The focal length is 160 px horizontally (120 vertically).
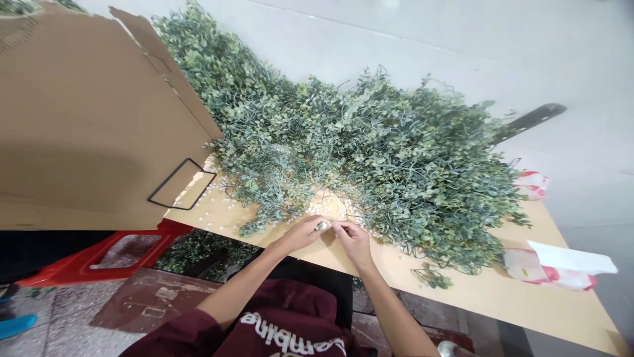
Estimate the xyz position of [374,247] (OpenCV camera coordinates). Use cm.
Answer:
(16.8, 23.8, 41.2)

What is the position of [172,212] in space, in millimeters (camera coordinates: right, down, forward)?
(-353, 115, 401)

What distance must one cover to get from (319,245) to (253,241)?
164mm

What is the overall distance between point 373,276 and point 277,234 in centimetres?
24.0

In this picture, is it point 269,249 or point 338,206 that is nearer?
point 269,249

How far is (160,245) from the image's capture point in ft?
2.833

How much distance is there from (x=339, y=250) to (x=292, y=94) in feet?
2.007

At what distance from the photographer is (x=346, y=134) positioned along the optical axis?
0.477 meters

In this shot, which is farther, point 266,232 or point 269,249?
point 266,232

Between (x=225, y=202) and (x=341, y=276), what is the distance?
0.467 metres

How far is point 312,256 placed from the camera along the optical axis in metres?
0.377

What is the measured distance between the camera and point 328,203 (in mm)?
457

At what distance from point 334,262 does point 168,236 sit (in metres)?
1.059

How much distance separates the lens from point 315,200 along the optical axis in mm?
456

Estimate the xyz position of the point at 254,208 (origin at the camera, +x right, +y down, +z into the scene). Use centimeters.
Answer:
(-15.1, 10.8, 42.8)

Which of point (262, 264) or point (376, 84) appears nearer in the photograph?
point (262, 264)

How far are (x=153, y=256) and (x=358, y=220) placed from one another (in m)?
1.114

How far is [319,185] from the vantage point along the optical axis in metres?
0.488

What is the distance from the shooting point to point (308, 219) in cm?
36.0

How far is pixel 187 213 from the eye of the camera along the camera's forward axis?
401 millimetres

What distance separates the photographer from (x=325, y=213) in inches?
17.45
